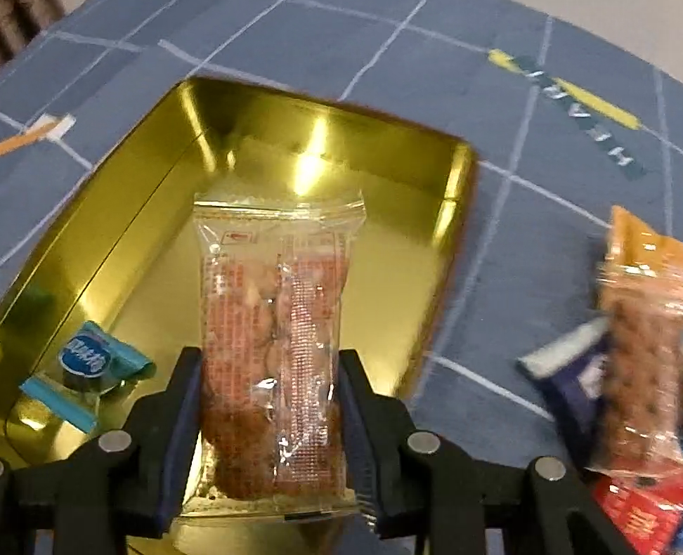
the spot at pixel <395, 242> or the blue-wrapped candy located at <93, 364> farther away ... spot at pixel <395, 242>
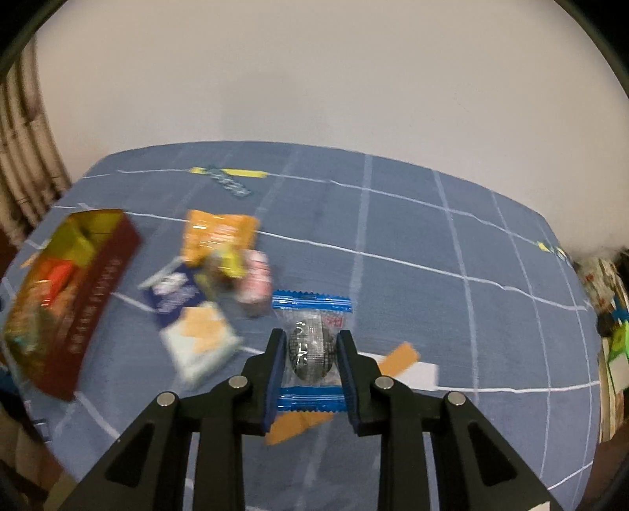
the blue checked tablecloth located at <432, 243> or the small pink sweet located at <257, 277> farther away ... blue checked tablecloth
